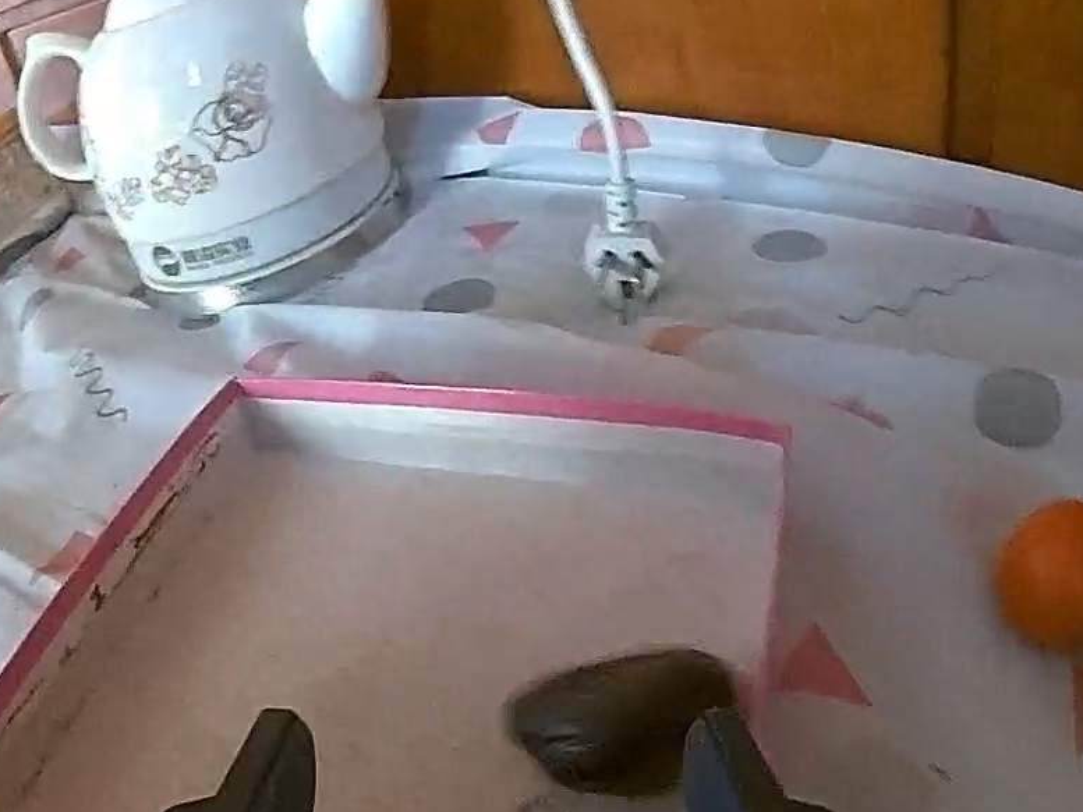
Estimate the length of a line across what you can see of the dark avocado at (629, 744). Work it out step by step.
True size: about 3.2 cm
Opposite edges: (612, 657), (640, 799)
Size in the image = sqrt((640 - 612)^2 + (799 - 657)^2) = 145 px
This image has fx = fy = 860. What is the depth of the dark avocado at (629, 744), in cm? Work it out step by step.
Distance from the camera = focal length * true size / size in the image = 860 * 3.2 / 145 = 19.0 cm
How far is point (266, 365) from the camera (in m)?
0.329
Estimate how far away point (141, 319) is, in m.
0.406
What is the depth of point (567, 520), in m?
0.250
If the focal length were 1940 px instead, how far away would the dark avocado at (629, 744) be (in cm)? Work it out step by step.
Distance from the camera = focal length * true size / size in the image = 1940 * 3.2 / 145 = 42.8 cm
